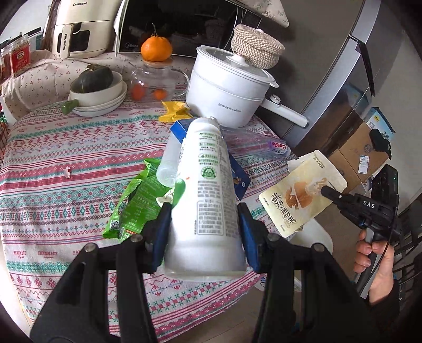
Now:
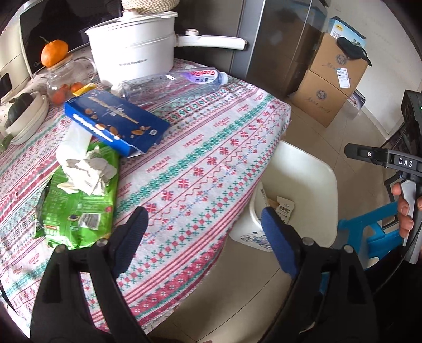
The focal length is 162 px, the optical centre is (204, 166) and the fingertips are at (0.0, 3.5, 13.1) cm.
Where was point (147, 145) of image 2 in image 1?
[241, 195]
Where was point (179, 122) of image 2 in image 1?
[253, 178]
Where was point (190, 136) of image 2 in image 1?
[259, 193]
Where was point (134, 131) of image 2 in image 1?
[233, 179]
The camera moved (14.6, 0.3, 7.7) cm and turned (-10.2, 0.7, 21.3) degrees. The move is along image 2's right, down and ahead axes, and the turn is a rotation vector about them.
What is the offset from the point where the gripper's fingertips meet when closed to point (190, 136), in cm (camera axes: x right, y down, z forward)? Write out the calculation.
Match in image 1: (259, 193)
Lens distortion: too large to triangulate
Depth by eye ≈ 27.0 cm
Right of the camera = (x − centre x) × depth ÷ focal length = (190 − 204) × 27.0 ÷ 162 = -2.3 cm
Down from the camera = (y − centre y) × depth ÷ focal length = (136 − 166) × 27.0 ÷ 162 = -5.0 cm
Offset = (right, down, depth) − fingertips = (-2.3, -5.0, 27.0) − (0.0, 3.5, 13.1) = (-2.3, -8.5, 13.9) cm
Between the fingers? no
